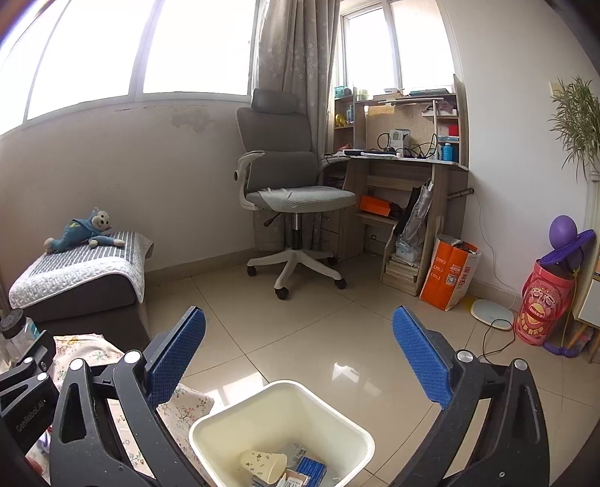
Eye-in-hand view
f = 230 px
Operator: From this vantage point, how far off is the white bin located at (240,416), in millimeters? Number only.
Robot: 308
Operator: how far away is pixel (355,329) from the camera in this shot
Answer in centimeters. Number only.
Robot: 89.3
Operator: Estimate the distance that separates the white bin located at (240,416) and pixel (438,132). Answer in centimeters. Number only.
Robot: 151.1
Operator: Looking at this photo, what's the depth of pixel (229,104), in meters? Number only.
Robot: 1.166
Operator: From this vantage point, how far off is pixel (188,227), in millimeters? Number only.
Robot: 1236
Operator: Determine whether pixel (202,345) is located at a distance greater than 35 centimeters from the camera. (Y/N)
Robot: Y
